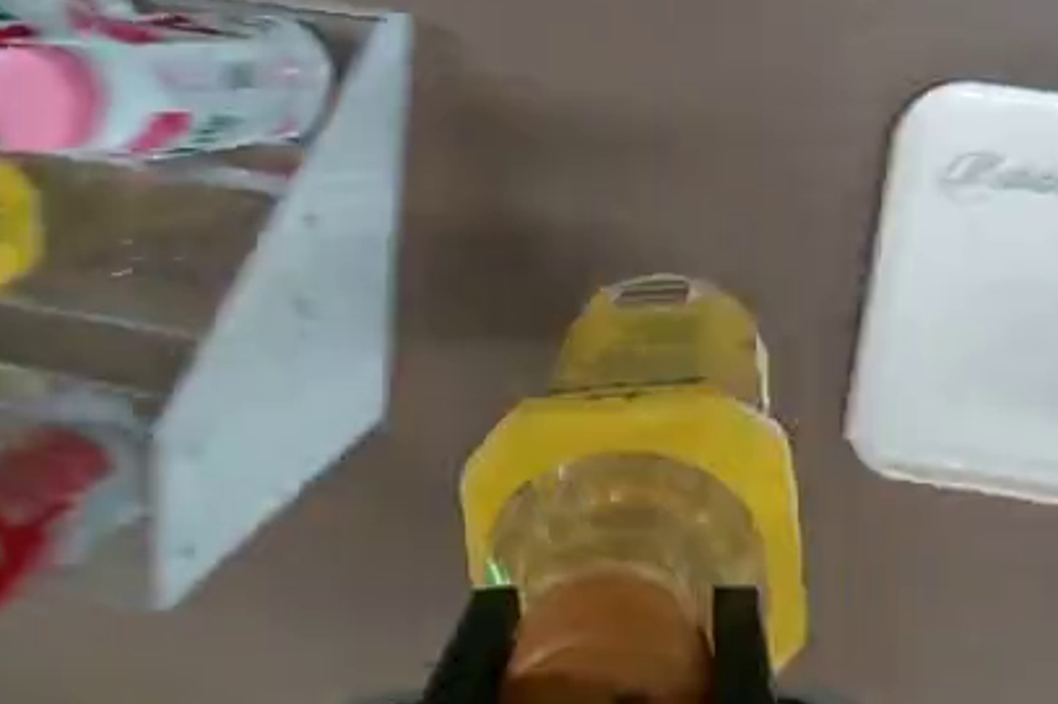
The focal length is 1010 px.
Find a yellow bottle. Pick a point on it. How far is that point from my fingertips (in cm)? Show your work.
Where the fingertips would meet: at (621, 629), depth ≈ 15.6 cm
Yellow bottle: at (630, 492), depth ≈ 17.2 cm
Ahead = object depth - fingertip depth = 17.2 - 15.6 = 1.6 cm
Right of the fingertips ≈ 0.1 cm
Down from the fingertips ≈ -1.8 cm
Straight-line distance = √(ahead² + right² + down²) = √(1.6² + 0.1² + (-1.8)²) = 2.4 cm
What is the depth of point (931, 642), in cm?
59.5
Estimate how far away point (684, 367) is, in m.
0.24
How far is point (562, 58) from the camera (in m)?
0.54
